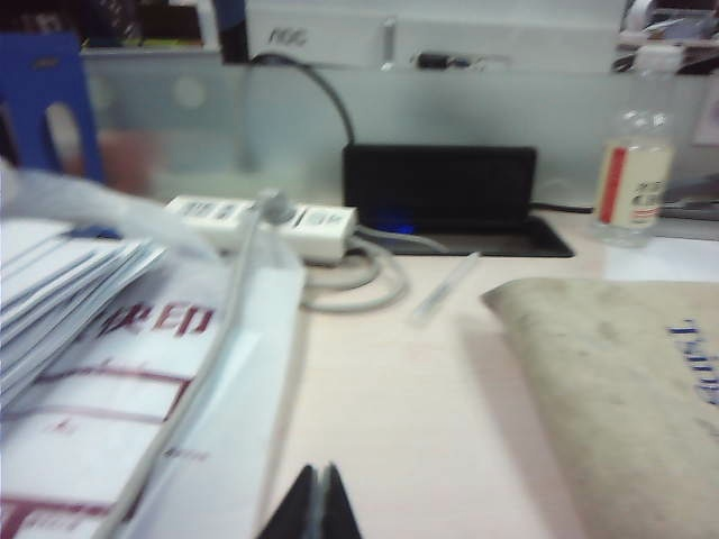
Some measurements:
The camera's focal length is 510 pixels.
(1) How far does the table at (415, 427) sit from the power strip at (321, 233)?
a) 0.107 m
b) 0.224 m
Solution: b) 0.224 m
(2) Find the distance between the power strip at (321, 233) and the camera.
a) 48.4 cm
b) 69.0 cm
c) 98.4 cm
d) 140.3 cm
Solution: a) 48.4 cm
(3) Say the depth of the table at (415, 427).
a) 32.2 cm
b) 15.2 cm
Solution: a) 32.2 cm
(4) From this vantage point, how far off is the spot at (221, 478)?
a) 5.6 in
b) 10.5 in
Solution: b) 10.5 in
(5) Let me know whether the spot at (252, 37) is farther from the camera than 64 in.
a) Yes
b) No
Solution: b) No
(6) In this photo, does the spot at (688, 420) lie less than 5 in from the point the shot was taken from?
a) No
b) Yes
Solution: a) No
